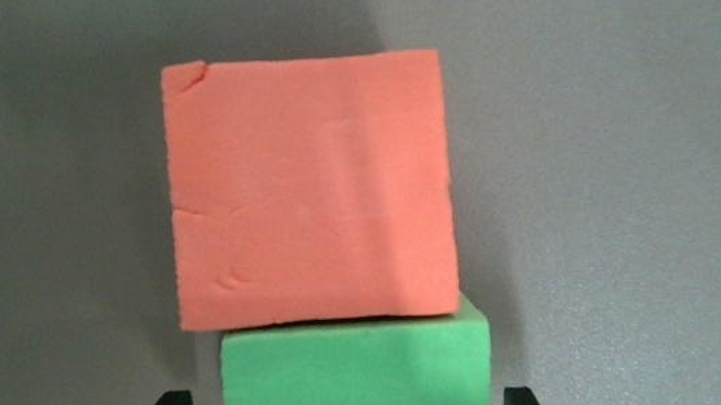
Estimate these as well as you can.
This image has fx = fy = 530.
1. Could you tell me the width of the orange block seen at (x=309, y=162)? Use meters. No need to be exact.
0.06 m.
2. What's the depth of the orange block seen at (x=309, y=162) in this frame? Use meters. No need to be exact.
0.11 m.
